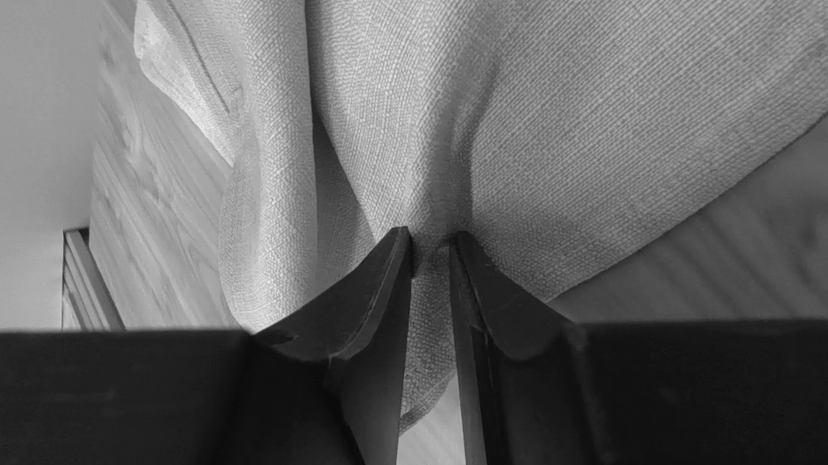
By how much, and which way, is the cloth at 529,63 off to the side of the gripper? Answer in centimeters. right by 2.3 centimeters
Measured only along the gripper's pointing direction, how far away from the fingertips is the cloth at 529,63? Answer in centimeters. 1.8 centimeters
